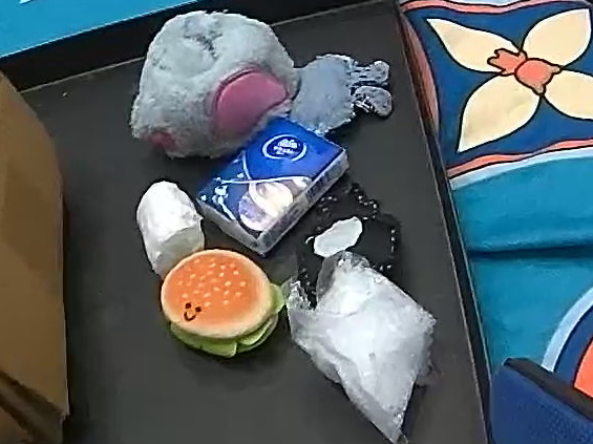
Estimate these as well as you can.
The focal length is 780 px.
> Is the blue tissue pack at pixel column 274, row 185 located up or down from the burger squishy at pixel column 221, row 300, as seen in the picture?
up
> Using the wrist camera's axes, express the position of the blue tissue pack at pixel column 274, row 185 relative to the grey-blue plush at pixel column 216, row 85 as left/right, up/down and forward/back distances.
right: 30 mm, down: 52 mm and back: 8 mm
